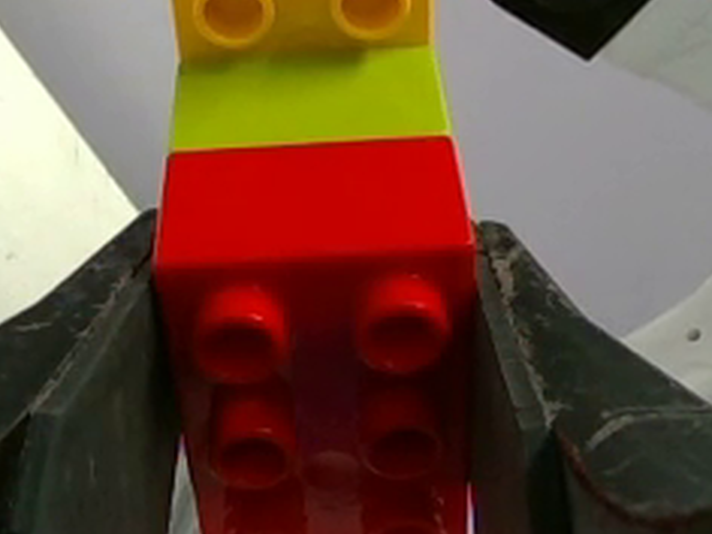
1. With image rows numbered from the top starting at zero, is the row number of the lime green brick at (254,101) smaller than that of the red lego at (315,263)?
yes
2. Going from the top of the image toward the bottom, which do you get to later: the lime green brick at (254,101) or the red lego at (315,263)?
the red lego
